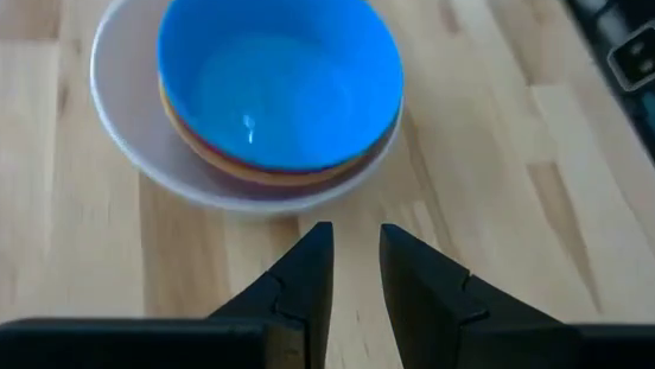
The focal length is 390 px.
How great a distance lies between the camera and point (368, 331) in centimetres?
22.8

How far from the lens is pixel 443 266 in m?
0.08

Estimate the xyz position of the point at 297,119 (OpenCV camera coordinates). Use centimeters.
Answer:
(-1.7, -3.6, 21.2)

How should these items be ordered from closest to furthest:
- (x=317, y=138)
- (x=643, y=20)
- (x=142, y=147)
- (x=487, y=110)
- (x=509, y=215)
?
(x=142, y=147) < (x=317, y=138) < (x=509, y=215) < (x=487, y=110) < (x=643, y=20)

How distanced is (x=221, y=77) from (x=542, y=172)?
0.26 meters

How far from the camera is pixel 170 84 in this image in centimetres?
18.1

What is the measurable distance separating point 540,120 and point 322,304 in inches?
12.86

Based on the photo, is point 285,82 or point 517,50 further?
point 517,50

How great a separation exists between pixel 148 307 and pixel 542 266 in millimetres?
259

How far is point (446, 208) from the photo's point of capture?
0.897 ft

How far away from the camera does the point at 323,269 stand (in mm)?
78

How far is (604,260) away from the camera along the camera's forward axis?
0.29 meters

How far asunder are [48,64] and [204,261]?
0.543 ft

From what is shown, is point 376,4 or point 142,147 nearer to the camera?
point 142,147

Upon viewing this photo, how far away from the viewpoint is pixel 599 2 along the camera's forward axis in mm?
383

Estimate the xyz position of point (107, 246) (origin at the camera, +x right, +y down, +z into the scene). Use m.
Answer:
(-0.122, 0.034, 0.211)

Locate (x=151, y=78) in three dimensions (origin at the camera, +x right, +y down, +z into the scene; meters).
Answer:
(-0.095, -0.057, 0.205)

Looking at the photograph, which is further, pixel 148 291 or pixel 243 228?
pixel 243 228

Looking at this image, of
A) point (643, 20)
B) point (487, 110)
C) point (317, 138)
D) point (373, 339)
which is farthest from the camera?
point (643, 20)

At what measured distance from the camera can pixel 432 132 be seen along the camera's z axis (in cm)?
29.6

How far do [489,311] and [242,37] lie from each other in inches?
8.27

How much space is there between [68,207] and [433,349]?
220 millimetres

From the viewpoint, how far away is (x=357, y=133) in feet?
0.66
